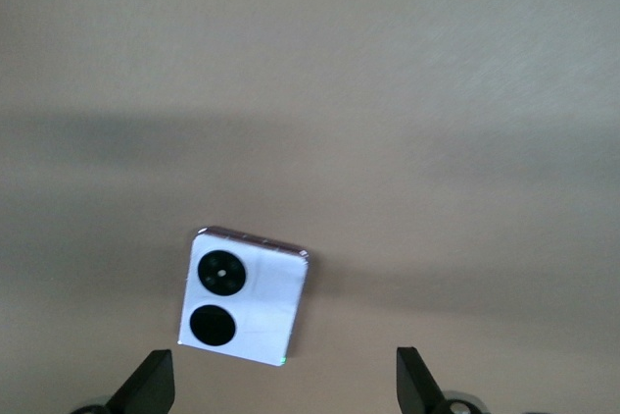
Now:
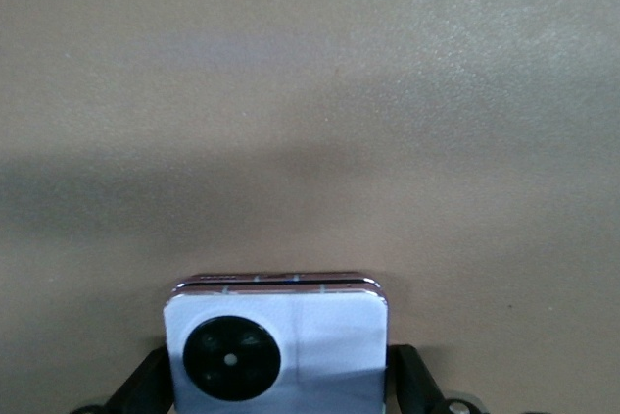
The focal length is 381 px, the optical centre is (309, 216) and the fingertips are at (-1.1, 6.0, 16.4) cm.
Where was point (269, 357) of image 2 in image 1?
[240, 277]
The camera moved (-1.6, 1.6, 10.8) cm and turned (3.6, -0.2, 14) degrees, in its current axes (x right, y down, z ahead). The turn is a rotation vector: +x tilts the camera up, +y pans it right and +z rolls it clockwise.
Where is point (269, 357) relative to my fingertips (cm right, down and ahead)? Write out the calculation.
Match in image 1: (240, 277)
Lens distortion: small
Without the rotation = (240, 277) rotated by (-3.6, 0.2, -14) degrees = (260, 317)
Shift in y = 317 - 357 = -40 px
Pixels from centre = 317 - 216 = 101 px
Depth = (focal length * move down - pixels from centre * move ahead) / shift = (381 * 1.6 - 101 * 10.8) / (-40) = (609.6 - 1090.8) / (-40) = -481.2 / (-40) = 12.0 cm
Right of the camera = (x - centre x) * depth / focal length = (269 - 309) * 12.0 / 381 = -1.3 cm
Down from the camera = (y - centre y) * depth / focal length = (357 - 216) * 12.0 / 381 = 4.4 cm
Offset = (right, down, depth) - fingertips = (-1.3, 4.4, 12.0) - (-1.1, 6.0, 16.4) = (-0.2, -1.6, -4.4) cm
Would closing now pinch that exact spot? no
